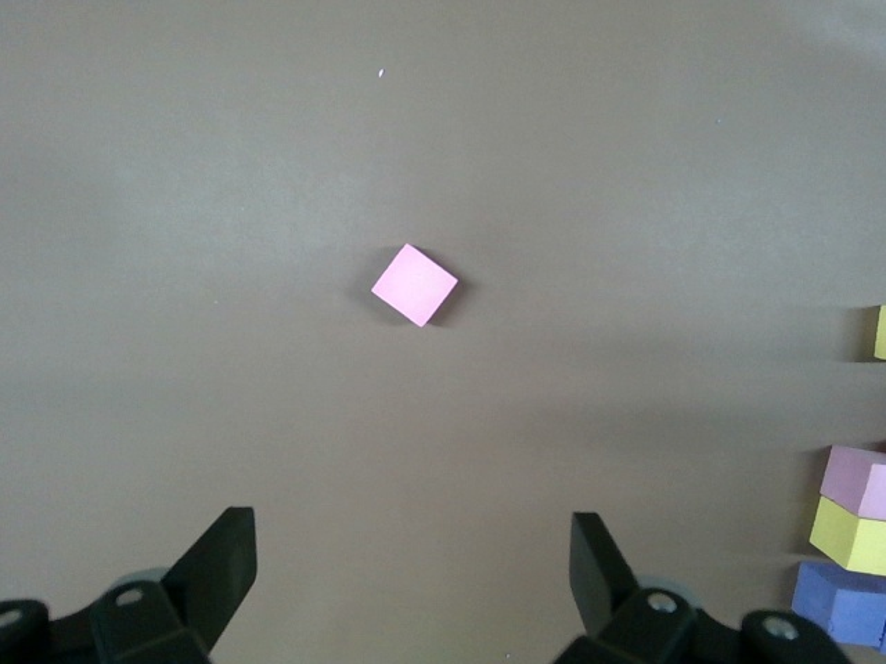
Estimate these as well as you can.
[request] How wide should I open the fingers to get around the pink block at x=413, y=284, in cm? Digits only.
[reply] 6.2
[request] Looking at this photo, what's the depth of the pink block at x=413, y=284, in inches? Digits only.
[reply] 21.0
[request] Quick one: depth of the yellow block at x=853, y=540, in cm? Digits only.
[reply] 57.2
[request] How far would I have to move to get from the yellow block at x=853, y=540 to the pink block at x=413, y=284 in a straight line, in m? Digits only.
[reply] 0.544
